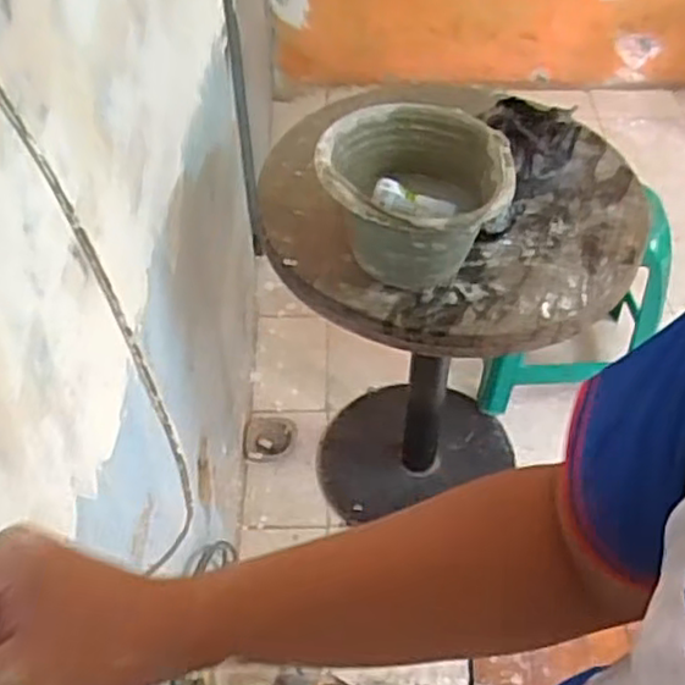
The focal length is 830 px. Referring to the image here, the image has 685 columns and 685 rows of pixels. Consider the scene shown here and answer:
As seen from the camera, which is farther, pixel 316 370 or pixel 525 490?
pixel 316 370

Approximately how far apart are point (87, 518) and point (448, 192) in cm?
65.4

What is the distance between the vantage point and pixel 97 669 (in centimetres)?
36.1

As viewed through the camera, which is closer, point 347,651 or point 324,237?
point 347,651

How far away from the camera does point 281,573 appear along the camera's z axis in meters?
0.411

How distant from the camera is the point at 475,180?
46.06 inches

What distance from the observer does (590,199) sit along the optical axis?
1249mm

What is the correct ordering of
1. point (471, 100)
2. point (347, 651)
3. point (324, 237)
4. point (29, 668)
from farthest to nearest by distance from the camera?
point (471, 100)
point (324, 237)
point (347, 651)
point (29, 668)

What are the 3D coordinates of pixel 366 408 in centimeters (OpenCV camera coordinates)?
(6.2, 15.7, 195.5)

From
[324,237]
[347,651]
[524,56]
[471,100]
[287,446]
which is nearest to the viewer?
[347,651]

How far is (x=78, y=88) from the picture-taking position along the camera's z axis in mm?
779

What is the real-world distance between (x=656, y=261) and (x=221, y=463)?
0.986 meters

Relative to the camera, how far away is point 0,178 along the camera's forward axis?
59.6 cm

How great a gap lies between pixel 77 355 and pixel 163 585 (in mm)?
428

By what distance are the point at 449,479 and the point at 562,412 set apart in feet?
1.016

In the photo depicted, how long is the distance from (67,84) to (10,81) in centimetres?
11.1

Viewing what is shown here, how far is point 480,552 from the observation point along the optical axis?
17.37 inches

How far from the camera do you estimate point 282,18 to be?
271.1 cm

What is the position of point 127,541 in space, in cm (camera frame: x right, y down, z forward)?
(-23.1, 21.7, 92.0)

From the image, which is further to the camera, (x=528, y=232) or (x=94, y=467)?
(x=528, y=232)

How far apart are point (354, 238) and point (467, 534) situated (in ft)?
2.452

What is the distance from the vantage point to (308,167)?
133.5 centimetres

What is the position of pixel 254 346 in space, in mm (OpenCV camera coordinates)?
(-221, 10, 2154)
